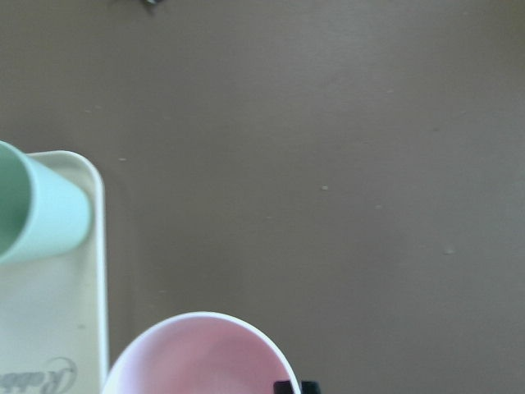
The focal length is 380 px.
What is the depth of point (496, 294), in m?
0.262
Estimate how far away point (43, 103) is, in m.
0.311
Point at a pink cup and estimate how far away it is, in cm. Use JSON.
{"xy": [196, 358], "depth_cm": 20.2}
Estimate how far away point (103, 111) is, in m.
0.306
